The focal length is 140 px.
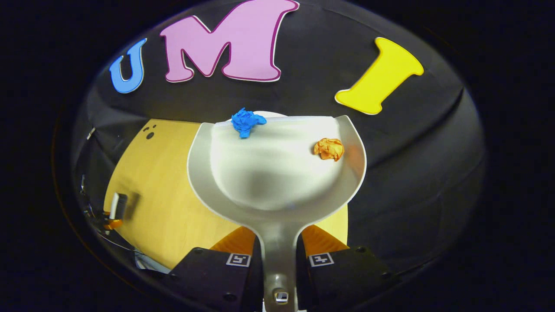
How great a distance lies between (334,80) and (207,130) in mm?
232

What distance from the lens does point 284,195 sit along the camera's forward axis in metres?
0.137

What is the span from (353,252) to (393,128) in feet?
1.165

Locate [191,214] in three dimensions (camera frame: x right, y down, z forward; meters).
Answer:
(-0.258, 0.186, 0.322)

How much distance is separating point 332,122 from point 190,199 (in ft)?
1.431

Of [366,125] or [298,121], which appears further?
[366,125]

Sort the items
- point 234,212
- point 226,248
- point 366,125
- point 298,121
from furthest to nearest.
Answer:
point 366,125
point 298,121
point 234,212
point 226,248

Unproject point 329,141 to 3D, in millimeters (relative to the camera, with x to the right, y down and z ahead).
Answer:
(62, -25, 156)

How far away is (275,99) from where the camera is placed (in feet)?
0.918

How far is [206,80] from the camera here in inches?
9.38

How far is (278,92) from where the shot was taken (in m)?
0.258

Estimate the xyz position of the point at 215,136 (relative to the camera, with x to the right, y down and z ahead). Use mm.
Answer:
(-87, -36, 175)

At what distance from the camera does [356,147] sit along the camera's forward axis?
13.7 cm

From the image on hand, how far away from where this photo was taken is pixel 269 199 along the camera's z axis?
13.6 cm

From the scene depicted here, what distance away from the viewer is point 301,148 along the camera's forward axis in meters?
0.159

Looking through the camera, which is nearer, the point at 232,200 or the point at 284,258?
the point at 284,258

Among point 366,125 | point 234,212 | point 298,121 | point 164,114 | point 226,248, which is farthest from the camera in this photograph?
point 164,114

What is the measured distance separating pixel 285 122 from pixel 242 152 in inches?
2.65

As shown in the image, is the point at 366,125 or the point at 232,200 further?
the point at 366,125

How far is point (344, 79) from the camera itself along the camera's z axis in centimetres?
18.7

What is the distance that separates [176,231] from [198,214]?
11.0 centimetres

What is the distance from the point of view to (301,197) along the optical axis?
0.438 ft

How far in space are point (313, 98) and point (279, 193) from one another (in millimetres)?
224
